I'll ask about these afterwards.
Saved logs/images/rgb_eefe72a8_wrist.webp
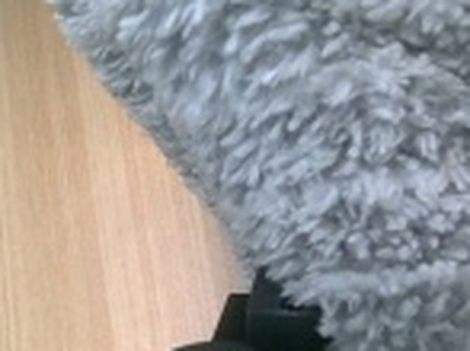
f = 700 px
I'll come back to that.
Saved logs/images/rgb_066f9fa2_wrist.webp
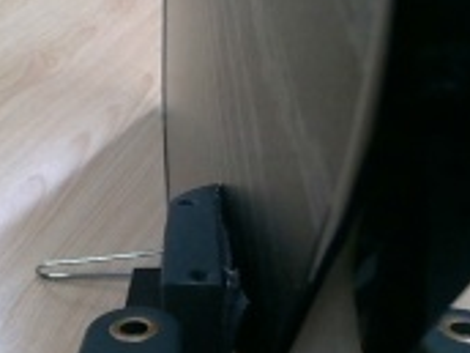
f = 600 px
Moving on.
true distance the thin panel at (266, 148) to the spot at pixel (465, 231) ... 35 mm
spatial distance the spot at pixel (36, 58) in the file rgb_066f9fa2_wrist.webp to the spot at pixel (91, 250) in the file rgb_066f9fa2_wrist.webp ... 156 mm
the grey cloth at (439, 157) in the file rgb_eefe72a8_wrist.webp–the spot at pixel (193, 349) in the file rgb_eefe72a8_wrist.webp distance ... 34 mm
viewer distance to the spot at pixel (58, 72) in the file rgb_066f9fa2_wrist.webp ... 411 mm
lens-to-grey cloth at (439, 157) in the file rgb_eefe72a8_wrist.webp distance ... 73 mm
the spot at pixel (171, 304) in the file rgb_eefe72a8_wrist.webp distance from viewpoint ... 175 mm
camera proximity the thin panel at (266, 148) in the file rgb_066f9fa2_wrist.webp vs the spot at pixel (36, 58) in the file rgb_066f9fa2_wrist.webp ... the thin panel at (266, 148) in the file rgb_066f9fa2_wrist.webp
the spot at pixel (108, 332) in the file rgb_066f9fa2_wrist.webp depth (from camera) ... 74 mm
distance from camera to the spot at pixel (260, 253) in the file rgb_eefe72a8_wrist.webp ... 82 mm
